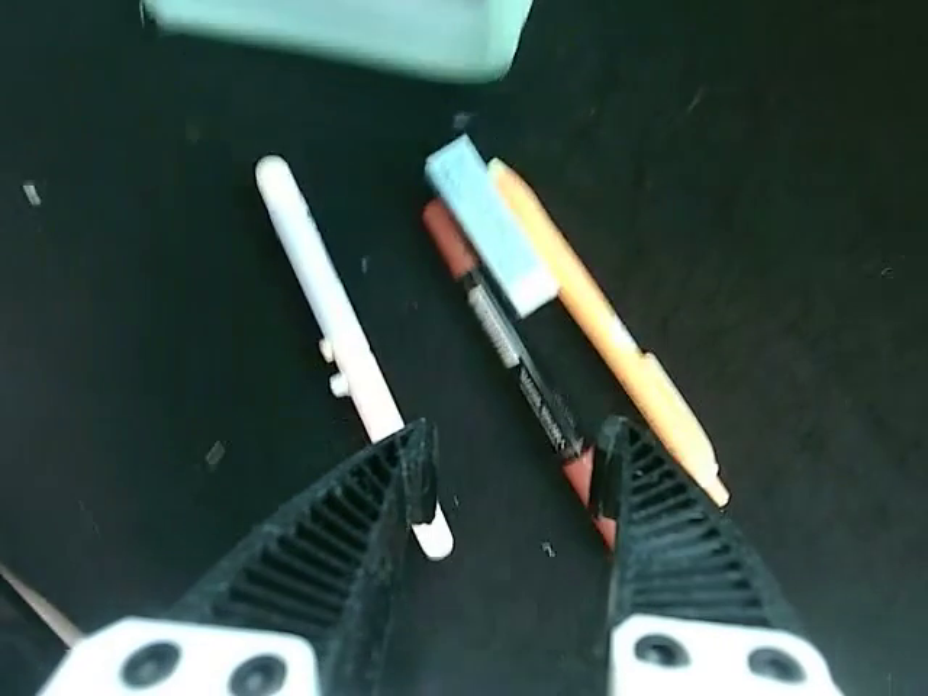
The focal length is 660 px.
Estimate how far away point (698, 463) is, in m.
0.244
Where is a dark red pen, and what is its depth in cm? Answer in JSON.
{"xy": [515, 364], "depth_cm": 24.8}
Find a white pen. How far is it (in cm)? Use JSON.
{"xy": [341, 334], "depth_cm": 23.7}
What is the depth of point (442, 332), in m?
0.251
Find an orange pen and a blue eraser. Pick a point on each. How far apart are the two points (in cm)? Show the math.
Orange pen: pixel (609, 341), depth ≈ 24.8 cm
Blue eraser: pixel (492, 224), depth ≈ 23.7 cm
Gap across the image ≈ 6.2 cm
Depth gap = 24.8 - 23.7 = 1.1 cm
Total distance = √(gap across the image² + depth gap²) = √(6.2² + 1.1²) = 6.3 cm
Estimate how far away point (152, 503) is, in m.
0.237
